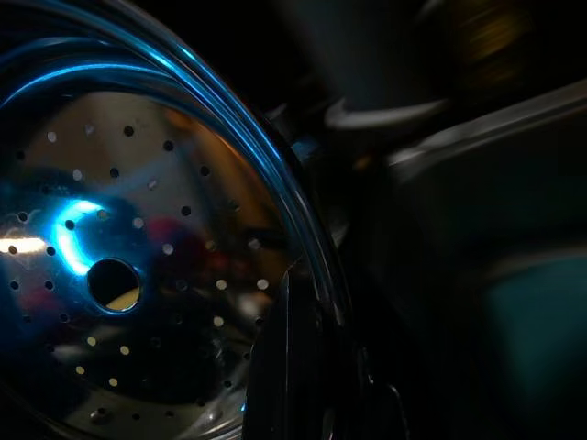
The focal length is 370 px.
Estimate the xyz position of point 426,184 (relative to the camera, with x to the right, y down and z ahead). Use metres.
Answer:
(0.135, -0.032, 0.375)

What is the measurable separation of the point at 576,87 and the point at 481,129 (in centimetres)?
8.2

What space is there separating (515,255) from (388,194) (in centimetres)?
15.9

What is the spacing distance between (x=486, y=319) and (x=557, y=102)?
0.763 ft

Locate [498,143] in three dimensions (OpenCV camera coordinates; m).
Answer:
(0.195, -0.069, 0.347)

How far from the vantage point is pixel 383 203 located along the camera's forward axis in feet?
1.22

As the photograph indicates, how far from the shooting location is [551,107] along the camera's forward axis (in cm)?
33.0

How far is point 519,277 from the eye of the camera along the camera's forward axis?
39.6cm

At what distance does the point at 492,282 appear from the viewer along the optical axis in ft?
1.33

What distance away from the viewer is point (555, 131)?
0.33 m

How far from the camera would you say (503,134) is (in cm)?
34.3

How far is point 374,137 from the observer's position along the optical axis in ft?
1.32

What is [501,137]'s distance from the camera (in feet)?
1.13

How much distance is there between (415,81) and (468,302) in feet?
0.82

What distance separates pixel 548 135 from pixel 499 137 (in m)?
0.04

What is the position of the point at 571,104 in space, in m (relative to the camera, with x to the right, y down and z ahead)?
(0.245, -0.098, 0.322)

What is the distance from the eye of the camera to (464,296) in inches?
16.20
